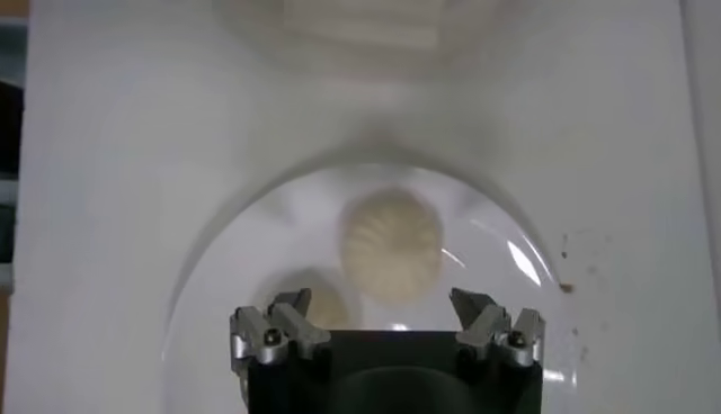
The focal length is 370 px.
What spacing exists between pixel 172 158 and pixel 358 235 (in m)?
0.159

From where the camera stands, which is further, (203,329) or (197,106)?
(197,106)

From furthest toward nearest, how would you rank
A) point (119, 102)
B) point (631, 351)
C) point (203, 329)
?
point (631, 351) > point (119, 102) > point (203, 329)

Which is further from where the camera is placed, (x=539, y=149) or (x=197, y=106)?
(x=539, y=149)

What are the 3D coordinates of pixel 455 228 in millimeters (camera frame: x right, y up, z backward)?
(74, -14, -306)

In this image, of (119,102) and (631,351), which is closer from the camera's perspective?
(119,102)

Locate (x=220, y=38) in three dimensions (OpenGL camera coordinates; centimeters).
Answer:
(-12.0, 14.3, -30.8)

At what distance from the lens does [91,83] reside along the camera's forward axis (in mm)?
291

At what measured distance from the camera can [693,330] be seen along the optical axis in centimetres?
33.8

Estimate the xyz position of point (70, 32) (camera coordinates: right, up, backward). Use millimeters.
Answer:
(-233, 142, -294)

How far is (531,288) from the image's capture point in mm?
310

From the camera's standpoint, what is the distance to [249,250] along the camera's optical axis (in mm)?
276

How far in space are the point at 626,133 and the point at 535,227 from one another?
13.2cm

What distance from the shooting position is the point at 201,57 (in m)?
0.304

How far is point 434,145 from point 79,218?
0.285m

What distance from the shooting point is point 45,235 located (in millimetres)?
274

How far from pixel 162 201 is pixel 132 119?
0.230ft

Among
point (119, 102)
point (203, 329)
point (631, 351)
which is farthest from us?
point (631, 351)

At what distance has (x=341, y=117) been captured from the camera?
31.4 cm

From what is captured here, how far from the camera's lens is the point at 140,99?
295 millimetres

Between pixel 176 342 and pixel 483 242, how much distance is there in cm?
24.4

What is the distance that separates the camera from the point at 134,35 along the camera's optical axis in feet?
0.983

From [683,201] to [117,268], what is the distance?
1.615 ft
